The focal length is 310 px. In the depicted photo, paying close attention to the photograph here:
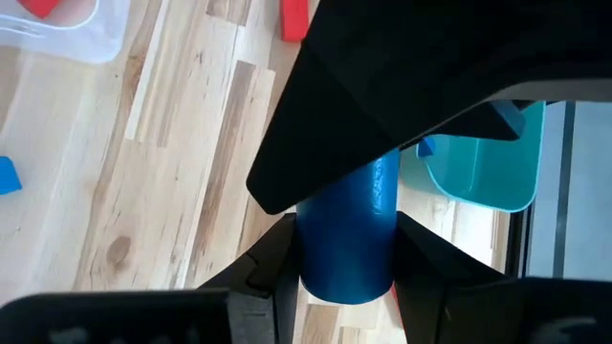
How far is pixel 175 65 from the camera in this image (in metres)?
0.33

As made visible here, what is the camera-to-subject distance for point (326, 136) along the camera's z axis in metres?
0.06

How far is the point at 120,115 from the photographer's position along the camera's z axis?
306 millimetres

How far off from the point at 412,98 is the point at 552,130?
2.12 meters

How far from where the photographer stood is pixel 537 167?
0.35m

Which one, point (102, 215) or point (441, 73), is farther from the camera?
point (102, 215)

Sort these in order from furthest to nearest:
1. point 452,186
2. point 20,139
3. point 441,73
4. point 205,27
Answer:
point 452,186, point 205,27, point 20,139, point 441,73

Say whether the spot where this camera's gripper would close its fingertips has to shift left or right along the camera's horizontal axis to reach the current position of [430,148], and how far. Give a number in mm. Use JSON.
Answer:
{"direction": "right", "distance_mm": 134}

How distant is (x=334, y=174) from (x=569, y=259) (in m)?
2.16

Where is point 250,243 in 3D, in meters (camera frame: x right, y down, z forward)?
(-0.067, 0.076, 0.333)

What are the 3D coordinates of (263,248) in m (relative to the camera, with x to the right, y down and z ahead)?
(-0.012, 0.019, 0.077)

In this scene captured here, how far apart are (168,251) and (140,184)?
0.238 ft

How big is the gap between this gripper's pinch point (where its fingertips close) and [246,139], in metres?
0.25

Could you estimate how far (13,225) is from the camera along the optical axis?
274mm

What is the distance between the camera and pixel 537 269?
1.58 meters

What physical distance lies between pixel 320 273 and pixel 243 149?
10.63 inches

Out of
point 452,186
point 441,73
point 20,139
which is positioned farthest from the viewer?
point 452,186

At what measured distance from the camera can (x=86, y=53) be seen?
29.9 cm

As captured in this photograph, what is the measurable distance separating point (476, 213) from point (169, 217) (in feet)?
1.26

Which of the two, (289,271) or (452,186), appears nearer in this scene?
(289,271)

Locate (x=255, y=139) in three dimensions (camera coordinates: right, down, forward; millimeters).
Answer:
(-62, -36, 344)

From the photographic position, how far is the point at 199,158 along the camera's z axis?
0.33 m

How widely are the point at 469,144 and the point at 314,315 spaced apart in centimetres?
30.1

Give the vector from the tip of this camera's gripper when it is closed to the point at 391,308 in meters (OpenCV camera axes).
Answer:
(0.086, 0.146, 0.265)

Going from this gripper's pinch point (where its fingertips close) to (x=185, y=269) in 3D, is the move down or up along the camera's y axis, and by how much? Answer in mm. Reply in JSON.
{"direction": "down", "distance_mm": 80}

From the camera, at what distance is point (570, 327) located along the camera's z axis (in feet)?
0.12

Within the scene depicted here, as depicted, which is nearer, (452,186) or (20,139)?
(20,139)
